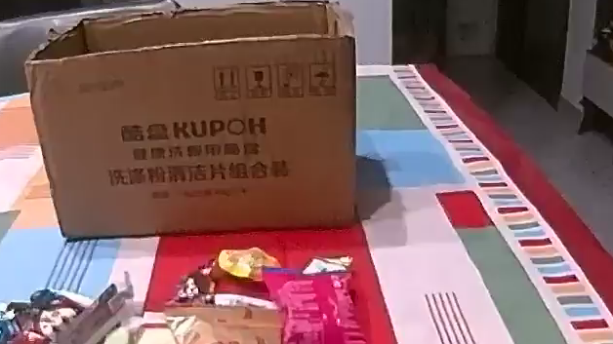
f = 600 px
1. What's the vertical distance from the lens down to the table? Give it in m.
0.236
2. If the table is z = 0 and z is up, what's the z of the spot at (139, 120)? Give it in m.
0.098
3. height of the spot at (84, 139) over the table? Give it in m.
0.088
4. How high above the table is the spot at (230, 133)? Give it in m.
0.084
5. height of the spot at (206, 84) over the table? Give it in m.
0.121
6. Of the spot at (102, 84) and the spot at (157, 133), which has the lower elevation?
spot at (157, 133)
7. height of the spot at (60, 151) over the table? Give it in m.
0.080
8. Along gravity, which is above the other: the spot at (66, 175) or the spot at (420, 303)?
spot at (66, 175)
